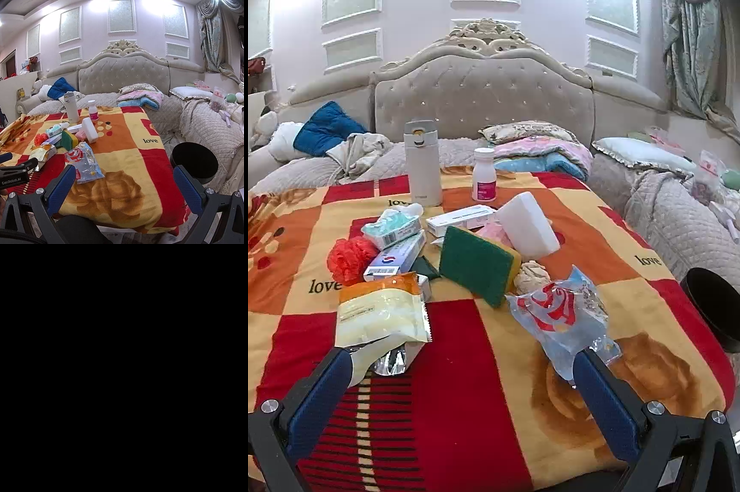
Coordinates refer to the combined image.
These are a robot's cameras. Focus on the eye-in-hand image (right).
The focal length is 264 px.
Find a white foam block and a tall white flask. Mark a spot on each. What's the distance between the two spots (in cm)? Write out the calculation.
White foam block: pixel (531, 226), depth: about 32.6 cm
Tall white flask: pixel (420, 164), depth: about 45.1 cm
Gap across the image: about 21.8 cm
Depth gap = 45.1 - 32.6 = 12.5 cm
Total distance = sqrt(gap across the image^2 + depth gap^2) = sqrt(21.8^2 + 12.5^2) = 25.1 cm
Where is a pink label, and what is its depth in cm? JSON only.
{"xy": [486, 190], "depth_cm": 50.6}
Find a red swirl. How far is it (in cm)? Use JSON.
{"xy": [560, 317], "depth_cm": 22.7}
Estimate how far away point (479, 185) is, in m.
0.503
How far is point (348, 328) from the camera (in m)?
0.237
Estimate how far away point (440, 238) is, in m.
0.406
